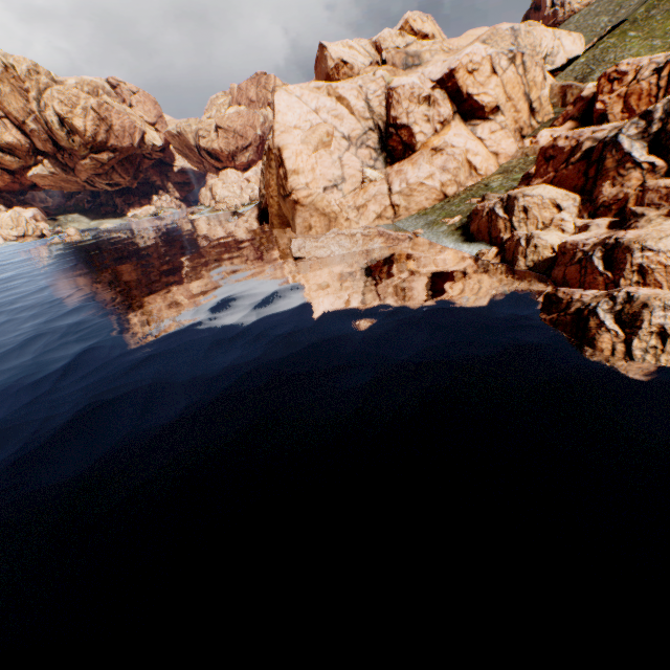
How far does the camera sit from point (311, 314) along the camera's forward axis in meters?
21.7

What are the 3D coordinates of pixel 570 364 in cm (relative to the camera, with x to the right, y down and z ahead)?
(947, 120, 1349)

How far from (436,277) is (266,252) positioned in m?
22.8

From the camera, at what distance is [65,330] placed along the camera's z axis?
82.6 ft

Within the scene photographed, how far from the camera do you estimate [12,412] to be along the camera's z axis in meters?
15.9

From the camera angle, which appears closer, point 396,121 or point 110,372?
point 110,372

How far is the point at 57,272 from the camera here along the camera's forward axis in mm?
47000

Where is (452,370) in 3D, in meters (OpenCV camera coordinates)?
(5.02, 1.49, 14.27)

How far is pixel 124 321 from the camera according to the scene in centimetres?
2517

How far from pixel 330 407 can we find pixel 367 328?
6903mm

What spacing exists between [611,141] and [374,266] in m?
18.3

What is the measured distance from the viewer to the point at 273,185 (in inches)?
2066

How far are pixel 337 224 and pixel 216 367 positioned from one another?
109ft

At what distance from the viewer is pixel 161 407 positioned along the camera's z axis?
14.6 meters

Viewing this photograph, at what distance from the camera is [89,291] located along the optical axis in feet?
114

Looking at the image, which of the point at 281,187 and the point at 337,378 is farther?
the point at 281,187

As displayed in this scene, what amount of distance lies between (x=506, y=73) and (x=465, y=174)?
17074mm

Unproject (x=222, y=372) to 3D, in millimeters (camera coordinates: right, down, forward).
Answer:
(-5590, 1846, 16641)

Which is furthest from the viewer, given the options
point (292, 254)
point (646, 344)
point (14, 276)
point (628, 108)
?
point (14, 276)

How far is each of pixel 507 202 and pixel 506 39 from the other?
1569 inches

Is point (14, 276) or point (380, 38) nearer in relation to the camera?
point (14, 276)

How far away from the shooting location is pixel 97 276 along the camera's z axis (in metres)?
40.8

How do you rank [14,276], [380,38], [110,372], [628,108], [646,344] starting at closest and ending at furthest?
[646,344] < [110,372] < [628,108] < [14,276] < [380,38]
